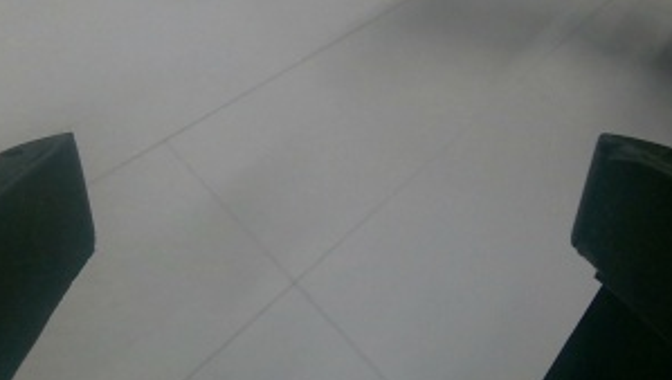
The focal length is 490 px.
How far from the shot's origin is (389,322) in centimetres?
21.9

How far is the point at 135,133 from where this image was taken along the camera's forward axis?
228 millimetres

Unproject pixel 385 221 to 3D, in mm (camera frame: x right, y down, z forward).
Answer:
(24, 16, 245)

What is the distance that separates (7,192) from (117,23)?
0.226 meters

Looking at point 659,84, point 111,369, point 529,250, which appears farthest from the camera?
point 659,84

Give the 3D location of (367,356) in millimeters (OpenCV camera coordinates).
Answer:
(13, 71, 208)

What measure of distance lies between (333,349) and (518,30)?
26.7 cm

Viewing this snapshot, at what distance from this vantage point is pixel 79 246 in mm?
80

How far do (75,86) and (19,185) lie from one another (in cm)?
19.2

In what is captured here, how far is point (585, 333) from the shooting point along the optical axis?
0.851 ft

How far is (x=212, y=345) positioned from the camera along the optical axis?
191 mm

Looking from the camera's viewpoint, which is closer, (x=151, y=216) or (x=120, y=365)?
(x=120, y=365)

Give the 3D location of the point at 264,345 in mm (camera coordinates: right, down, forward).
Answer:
(-30, 64, 197)

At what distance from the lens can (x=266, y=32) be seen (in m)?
0.284

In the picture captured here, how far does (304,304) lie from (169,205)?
0.075 meters

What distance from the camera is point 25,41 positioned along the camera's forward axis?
23.4 cm

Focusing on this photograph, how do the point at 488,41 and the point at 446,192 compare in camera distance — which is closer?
the point at 446,192

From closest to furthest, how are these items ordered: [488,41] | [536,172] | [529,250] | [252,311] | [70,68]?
[252,311]
[70,68]
[529,250]
[536,172]
[488,41]

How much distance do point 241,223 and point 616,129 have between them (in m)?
0.258

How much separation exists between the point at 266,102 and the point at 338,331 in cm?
12.5

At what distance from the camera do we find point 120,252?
0.197 metres

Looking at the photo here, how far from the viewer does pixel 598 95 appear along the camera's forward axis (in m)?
0.345
